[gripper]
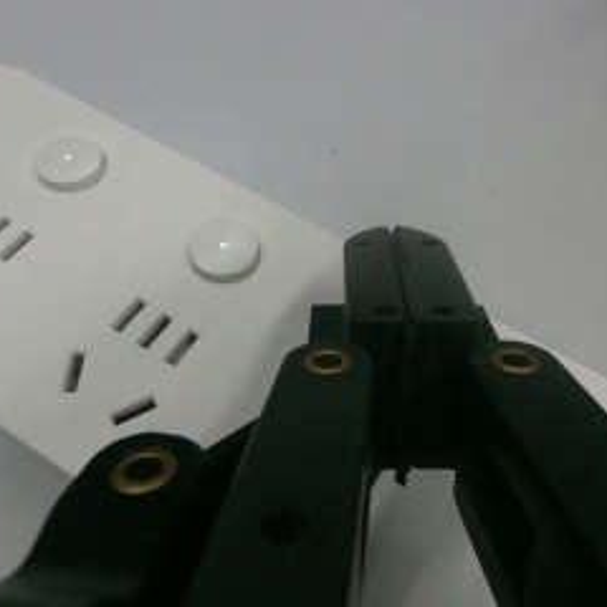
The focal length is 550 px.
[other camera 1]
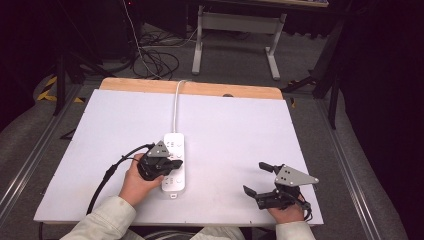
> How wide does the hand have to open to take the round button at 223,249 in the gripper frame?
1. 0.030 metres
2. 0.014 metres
2
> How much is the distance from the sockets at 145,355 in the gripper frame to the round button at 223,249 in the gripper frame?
0.026 metres
